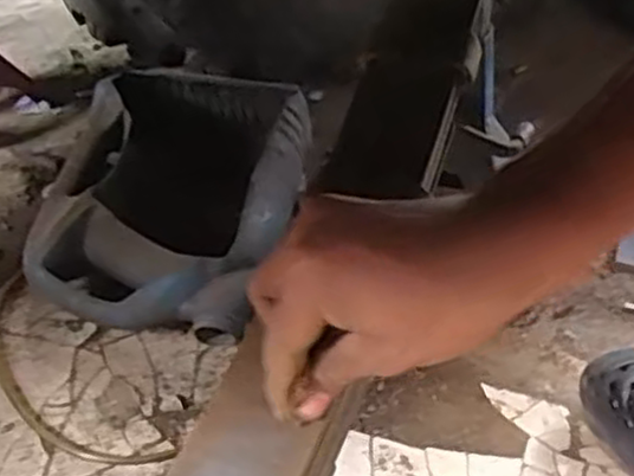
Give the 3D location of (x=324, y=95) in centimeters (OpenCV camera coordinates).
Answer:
(1.3, -18.7, 117.2)

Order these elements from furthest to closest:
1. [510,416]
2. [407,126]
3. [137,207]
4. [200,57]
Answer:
[200,57] > [137,207] > [510,416] > [407,126]

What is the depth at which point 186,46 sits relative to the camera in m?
1.165

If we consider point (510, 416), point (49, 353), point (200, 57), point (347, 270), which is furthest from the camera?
point (200, 57)

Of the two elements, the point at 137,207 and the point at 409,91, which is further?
the point at 137,207

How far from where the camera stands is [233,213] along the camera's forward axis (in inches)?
37.64

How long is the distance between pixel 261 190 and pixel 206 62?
367 mm

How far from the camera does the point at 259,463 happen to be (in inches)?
15.74

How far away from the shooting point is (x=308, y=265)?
1.169 feet

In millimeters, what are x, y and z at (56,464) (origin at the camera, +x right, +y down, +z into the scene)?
(-217, 190, 721)

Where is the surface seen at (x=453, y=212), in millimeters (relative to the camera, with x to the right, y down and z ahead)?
(59, -11, 363)

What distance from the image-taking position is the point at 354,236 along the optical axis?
0.359 m

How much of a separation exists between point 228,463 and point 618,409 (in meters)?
0.380

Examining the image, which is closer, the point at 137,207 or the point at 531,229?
the point at 531,229

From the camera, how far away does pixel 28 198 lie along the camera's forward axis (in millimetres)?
1015

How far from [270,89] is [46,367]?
1.236ft

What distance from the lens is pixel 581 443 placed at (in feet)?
2.281

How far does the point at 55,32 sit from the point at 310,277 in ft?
4.012

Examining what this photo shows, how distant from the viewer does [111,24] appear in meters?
1.221

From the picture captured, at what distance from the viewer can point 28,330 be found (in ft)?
2.774

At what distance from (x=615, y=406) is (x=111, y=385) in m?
0.446

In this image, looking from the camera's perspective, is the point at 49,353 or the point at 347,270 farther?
the point at 49,353

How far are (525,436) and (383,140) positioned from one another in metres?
0.327
